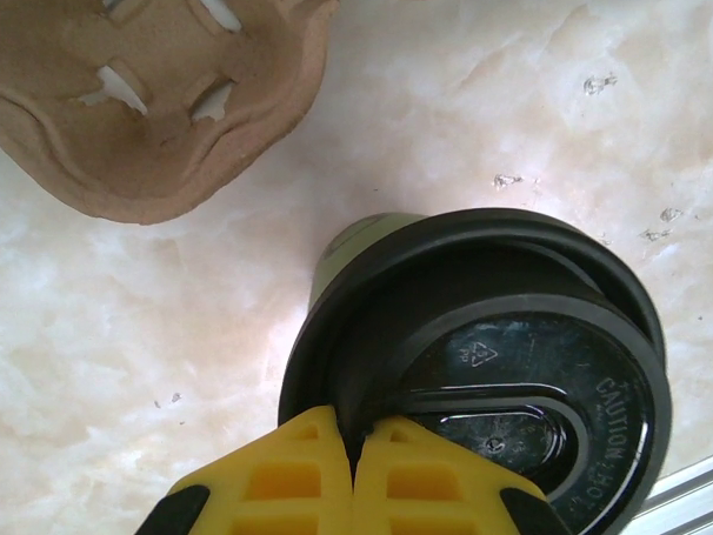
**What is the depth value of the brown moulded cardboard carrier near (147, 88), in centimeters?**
17.4 cm

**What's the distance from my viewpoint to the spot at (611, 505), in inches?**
4.0 in

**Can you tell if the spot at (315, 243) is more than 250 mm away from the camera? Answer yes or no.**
No

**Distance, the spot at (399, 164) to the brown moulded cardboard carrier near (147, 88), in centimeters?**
10.3 cm

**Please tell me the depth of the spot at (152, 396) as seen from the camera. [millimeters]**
215 mm

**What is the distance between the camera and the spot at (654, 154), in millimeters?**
203 mm

